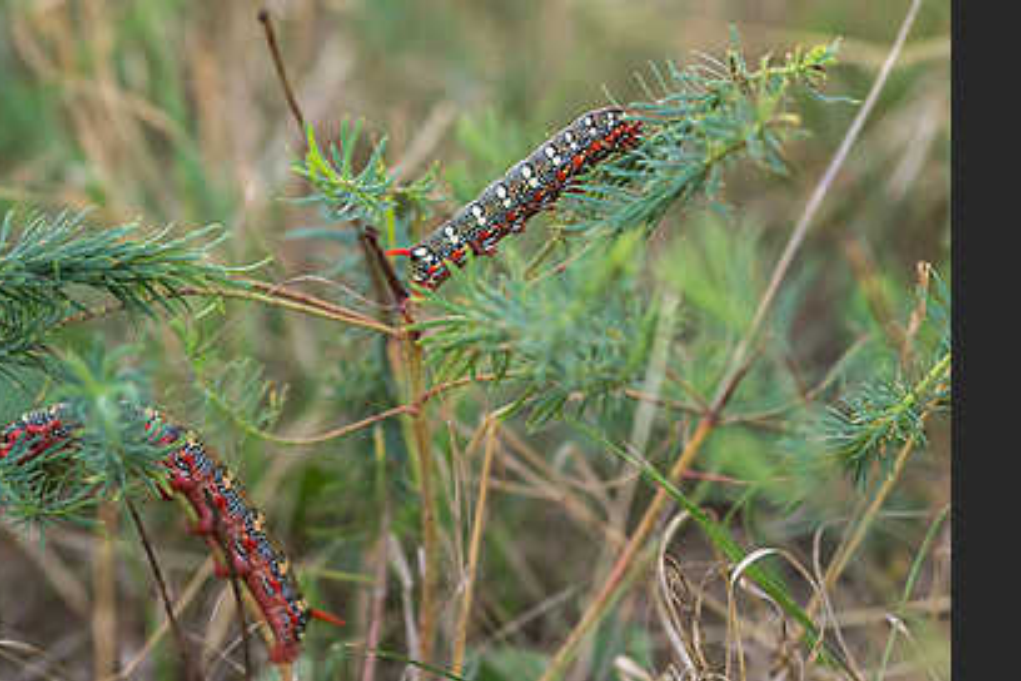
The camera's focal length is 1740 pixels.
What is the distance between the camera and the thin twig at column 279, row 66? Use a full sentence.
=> From where the picture was taken, the thin twig at column 279, row 66 is about 336 mm away.
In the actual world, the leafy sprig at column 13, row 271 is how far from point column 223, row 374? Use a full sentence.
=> The distance of the leafy sprig at column 13, row 271 from point column 223, row 374 is about 65 mm.
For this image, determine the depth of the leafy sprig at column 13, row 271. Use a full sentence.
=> From the lens, the leafy sprig at column 13, row 271 is about 315 mm away.
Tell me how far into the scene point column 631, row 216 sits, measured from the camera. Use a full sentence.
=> Point column 631, row 216 is at a depth of 322 mm.
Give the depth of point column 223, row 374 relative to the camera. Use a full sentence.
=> Relative to the camera, point column 223, row 374 sits at a depth of 368 mm.
